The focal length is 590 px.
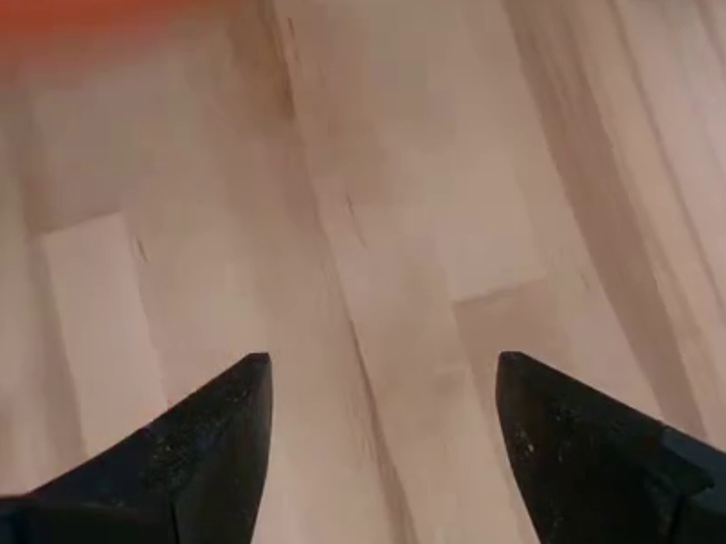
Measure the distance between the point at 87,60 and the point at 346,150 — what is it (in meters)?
0.135

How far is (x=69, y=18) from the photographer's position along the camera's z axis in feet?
0.923

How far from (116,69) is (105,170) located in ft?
0.165

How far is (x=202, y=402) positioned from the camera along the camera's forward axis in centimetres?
8.2

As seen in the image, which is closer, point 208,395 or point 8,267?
point 208,395

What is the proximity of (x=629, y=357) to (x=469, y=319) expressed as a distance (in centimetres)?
7.3

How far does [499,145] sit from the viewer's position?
0.904 feet

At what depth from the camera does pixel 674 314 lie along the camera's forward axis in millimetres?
267

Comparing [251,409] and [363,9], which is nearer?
[251,409]

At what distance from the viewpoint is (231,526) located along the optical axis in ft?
0.254

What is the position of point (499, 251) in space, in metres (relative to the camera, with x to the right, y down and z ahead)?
(0.062, -0.009, 0.270)

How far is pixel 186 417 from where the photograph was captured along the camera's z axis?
7.7 centimetres

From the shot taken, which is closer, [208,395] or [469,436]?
[208,395]

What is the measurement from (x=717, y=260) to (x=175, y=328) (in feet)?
0.815

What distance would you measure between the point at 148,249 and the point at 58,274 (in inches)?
1.74

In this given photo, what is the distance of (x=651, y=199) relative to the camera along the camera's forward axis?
0.273m

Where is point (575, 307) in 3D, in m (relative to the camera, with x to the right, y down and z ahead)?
(0.095, 0.016, 0.267)

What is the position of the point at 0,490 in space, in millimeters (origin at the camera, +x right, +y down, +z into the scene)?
(-164, 99, 256)

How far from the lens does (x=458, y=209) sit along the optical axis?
272 mm

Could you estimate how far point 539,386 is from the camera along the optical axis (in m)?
0.091

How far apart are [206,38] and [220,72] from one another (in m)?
0.019
